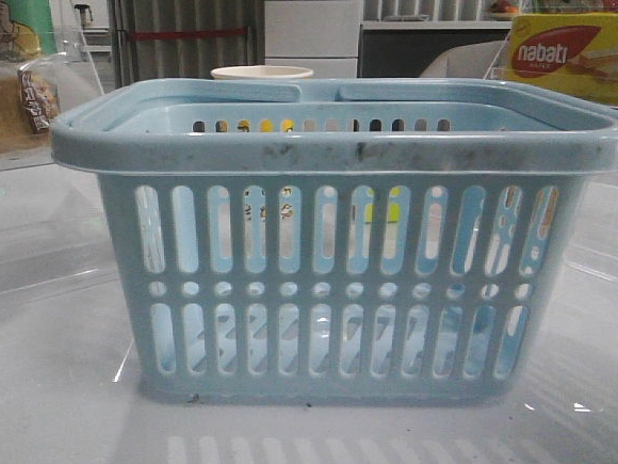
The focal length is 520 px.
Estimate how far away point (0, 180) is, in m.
0.818
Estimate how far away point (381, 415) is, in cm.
33.9
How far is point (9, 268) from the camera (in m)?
0.534
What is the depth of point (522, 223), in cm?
28.1
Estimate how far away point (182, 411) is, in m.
0.343
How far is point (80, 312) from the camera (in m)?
0.457
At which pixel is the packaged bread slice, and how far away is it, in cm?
(14, 97), 53.2 cm
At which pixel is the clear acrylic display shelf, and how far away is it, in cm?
(21, 235), 61.6 cm
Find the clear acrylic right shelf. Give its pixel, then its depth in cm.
(501, 61), 65.6 cm
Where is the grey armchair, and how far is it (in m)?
(481, 59), 1.653 m
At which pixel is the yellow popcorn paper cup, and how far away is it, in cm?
(258, 72), 68.1 cm
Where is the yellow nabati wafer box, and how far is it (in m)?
(571, 52), 0.589 m
